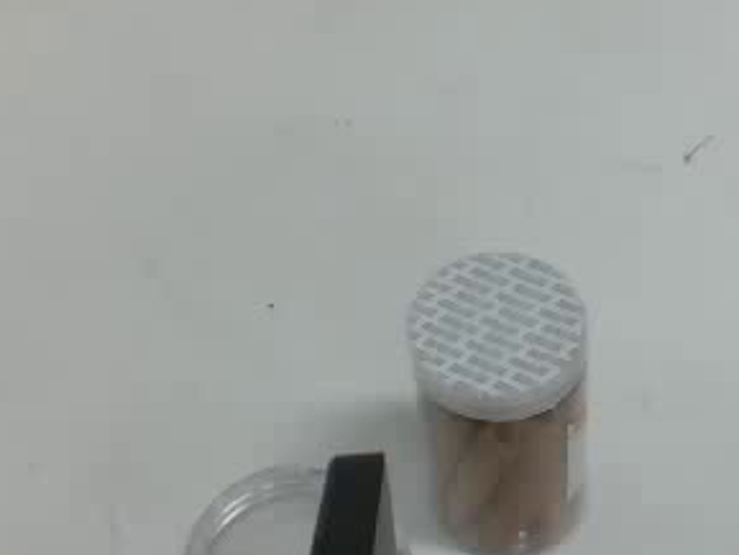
**Please give distance of the point at column 630, row 152 from the point at column 116, row 49. Measure in inches. No need to be exact.**
approx. 11 inches

**Can you tell how far the point at column 116, row 49 is from the camera in inches? No need to be exact.**
approx. 32 inches

**Compute the depth of the point at column 630, row 152 in camera coordinates. Measure in inches. No need to be exact.**
approx. 29 inches

**Please estimate how far the point at column 474, row 418 lies from the point at column 377, row 31. Measure in inches. No need to be exact.**
approx. 13 inches

**How far are the point at column 379, row 72 and the point at column 607, row 415 from each other in inches? No need to be exact.**
approx. 9 inches

